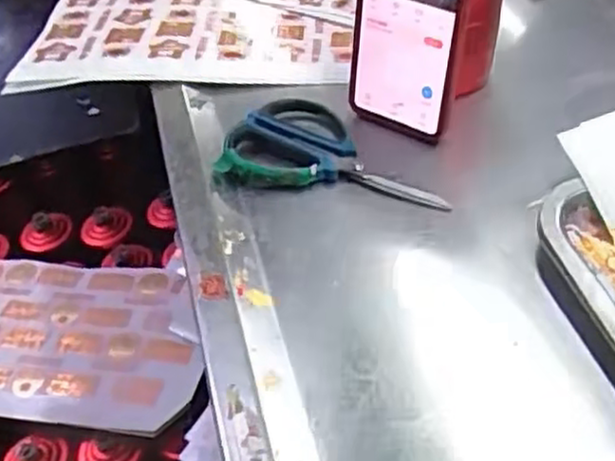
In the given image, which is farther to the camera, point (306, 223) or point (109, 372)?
point (109, 372)

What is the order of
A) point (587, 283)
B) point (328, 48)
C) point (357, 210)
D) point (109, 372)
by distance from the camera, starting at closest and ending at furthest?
point (587, 283) → point (357, 210) → point (328, 48) → point (109, 372)

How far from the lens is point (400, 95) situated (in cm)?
51.6

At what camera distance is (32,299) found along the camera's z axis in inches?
39.40

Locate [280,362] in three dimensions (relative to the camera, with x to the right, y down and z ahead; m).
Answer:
(-0.014, 0.072, 0.401)

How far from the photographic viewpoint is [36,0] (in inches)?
60.46

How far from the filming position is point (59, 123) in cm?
129.1

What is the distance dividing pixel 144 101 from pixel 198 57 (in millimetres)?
578

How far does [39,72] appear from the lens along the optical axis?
0.63m

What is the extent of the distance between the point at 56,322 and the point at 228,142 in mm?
532

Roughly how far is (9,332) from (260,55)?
55.2 cm

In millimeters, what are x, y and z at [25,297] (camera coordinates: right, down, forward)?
(-372, 88, 1001)

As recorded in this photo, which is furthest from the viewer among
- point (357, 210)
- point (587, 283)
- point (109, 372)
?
point (109, 372)

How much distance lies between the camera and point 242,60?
607mm

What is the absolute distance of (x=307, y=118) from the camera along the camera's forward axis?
21.19 inches

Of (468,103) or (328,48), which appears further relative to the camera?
(328,48)

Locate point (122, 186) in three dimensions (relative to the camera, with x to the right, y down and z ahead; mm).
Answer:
(-292, -71, 1192)

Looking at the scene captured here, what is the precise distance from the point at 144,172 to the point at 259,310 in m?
0.79

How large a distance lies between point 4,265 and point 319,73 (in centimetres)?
64.0

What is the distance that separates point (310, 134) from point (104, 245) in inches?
26.30

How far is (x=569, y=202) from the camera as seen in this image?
0.44 metres

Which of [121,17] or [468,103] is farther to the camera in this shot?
[121,17]

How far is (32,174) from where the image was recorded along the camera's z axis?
3.950 feet
